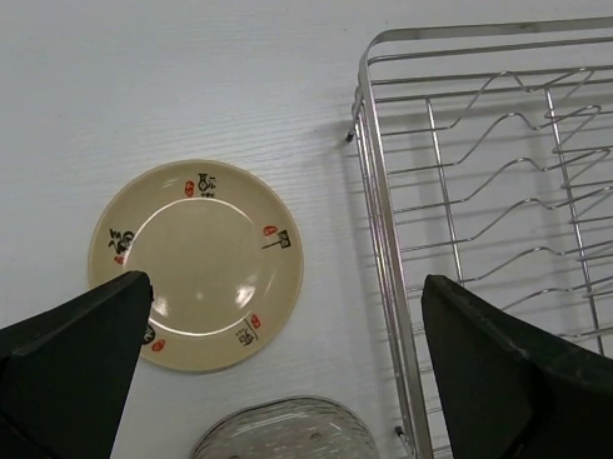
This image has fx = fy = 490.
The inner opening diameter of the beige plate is 5.4 inches.
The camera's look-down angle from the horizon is 78 deg.
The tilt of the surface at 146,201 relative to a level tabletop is 28 deg.
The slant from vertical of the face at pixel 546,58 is 87 deg.
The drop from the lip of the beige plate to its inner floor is 0.5 inches.
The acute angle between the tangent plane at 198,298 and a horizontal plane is 2 deg.
